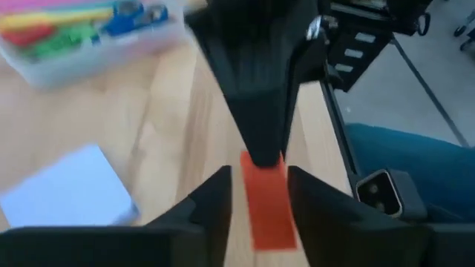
In image space from the wrist cam, does the gripper go up or down toward the orange block? down
How far is the pale-blue notepad from the fingertips, broken down into sideways, up-down and forward-back (millimetres)? 138 mm to the left, 52 mm down and 62 mm forward
I need to line up with the orange block. How far sideways (millimetres)? 4 mm to the right
